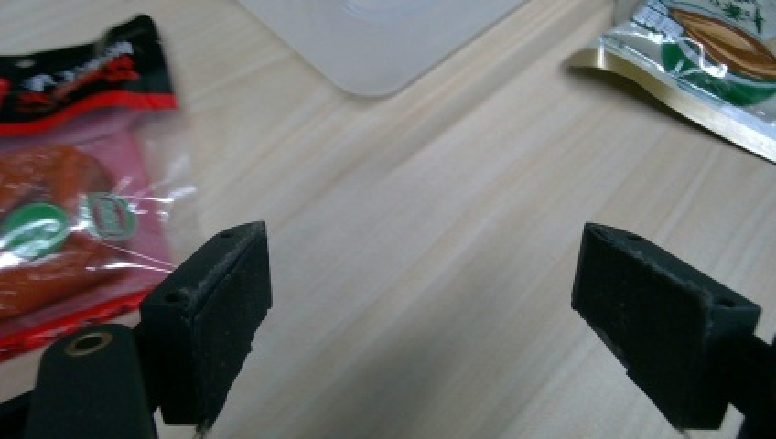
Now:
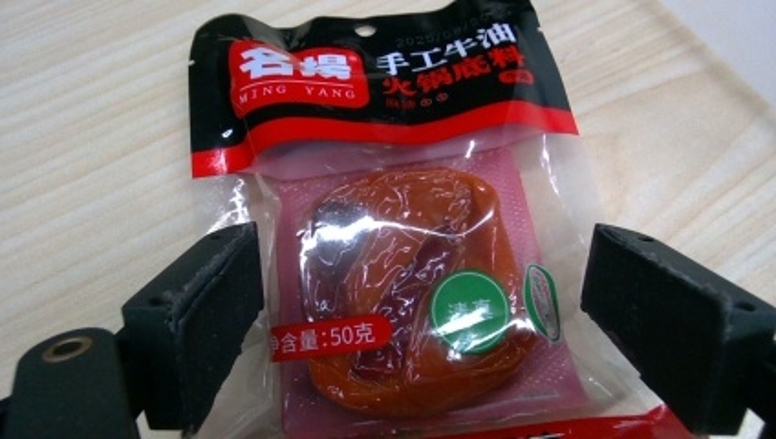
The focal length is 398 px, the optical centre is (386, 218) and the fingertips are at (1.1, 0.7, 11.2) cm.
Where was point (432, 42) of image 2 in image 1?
[75, 63]
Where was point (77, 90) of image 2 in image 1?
out of view
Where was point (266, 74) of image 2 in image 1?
out of view
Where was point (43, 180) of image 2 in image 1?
out of view
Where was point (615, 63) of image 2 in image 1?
[229, 59]
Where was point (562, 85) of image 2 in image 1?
[168, 77]
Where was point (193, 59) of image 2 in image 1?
out of view
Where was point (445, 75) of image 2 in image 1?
[74, 84]
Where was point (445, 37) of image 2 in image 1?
[86, 58]
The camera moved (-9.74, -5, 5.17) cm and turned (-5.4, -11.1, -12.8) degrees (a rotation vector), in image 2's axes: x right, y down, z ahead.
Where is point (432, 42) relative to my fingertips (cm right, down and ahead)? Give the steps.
Match in image 1: (75, 63)
Lens distortion: small
With the camera's turn undone = (75, 63) rotated by (5.4, 11.1, 12.8) degrees = (214, -15)
Shift in x = 214 - 432 = -218 px
Pixels from centre = 214 - 386 = -172 px
Depth = (focal length * move right - pixels from centre * move ahead) / shift = (398 * (-9.74) - (-172) * 5.17) / (-218) = (-3876.52 - (-889.24)) / (-218) = -2987.28 / (-218) = 13.7 cm
Right of the camera = (x - centre x) * depth / focal length = (432 - 386) * 13.7 / 398 = 1.6 cm
Down from the camera = (y - centre y) * depth / focal length = (42 - 218) * 13.7 / 398 = -6.1 cm
From the fingertips = (right, down, depth) - fingertips = (1.6, -6.1, 13.7) - (1.1, 0.7, 11.2) = (0.5, -6.8, 2.5) cm
If I closed now, would that point be between the fingertips? no
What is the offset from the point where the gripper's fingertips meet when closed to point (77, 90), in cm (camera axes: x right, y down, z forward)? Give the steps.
Match in image 1: out of view, so can't triangulate
Estimated depth ≈ 14.8 cm
Right of the camera = (x - centre x) * depth / focal length = (77 - 386) * 14.8 / 398 = -11.5 cm
Down from the camera = (y - centre y) * depth / focal length = (90 - 218) * 14.8 / 398 = -4.8 cm
From the fingertips = (right, down, depth) - fingertips = (-11.5, -4.8, 14.8) - (1.1, 0.7, 11.2) = (-12.6, -5.5, 3.6) cm
If I closed now, would that point be between the fingertips? no
